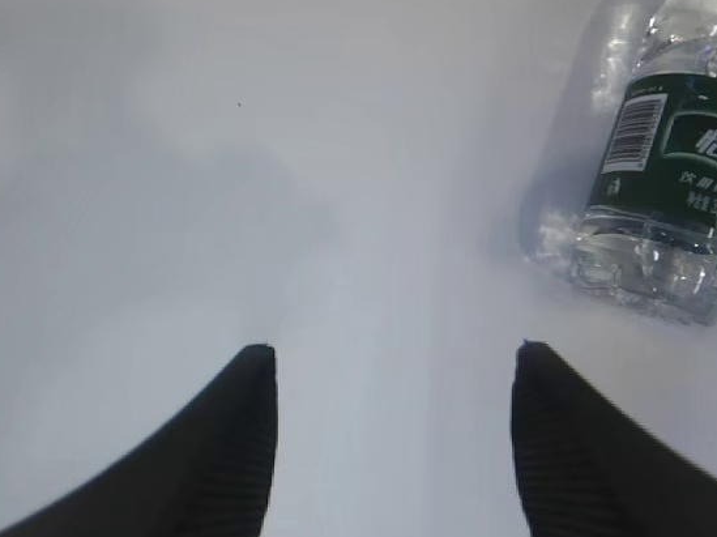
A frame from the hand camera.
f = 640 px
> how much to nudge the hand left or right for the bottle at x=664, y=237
right 9.6 centimeters
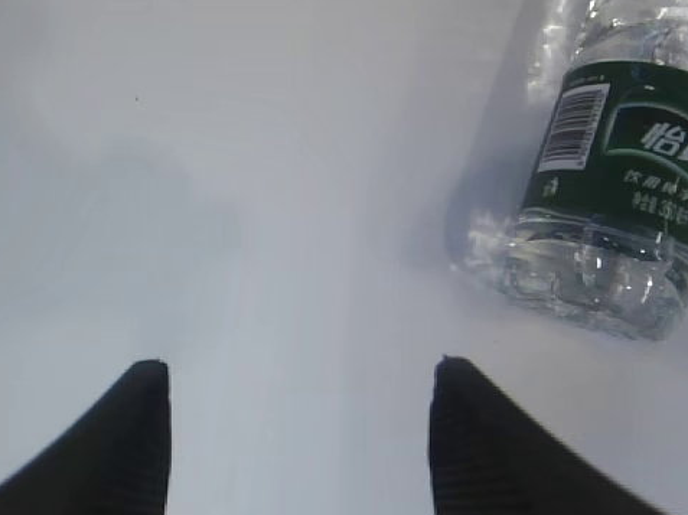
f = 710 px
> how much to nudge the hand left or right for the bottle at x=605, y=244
right 9.9 centimeters
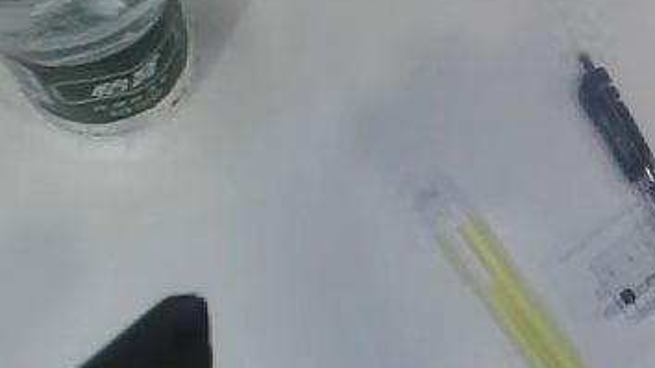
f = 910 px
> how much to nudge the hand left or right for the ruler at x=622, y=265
right 6.7 centimeters
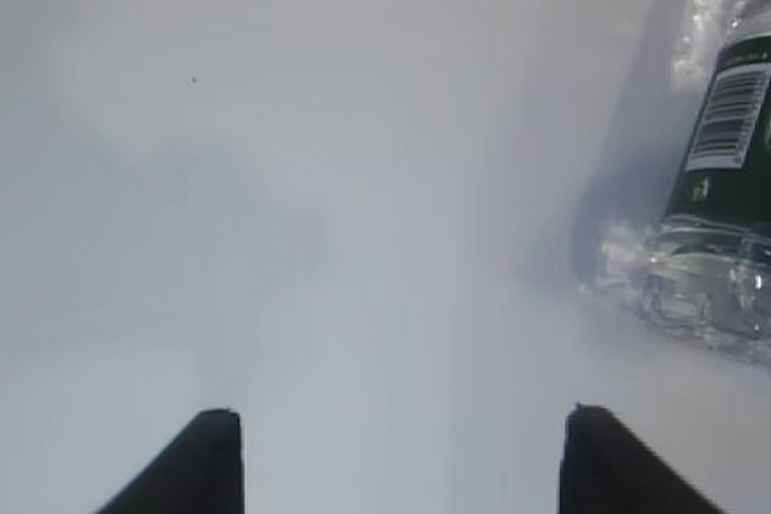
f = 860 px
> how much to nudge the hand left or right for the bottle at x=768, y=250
right 9.7 centimeters
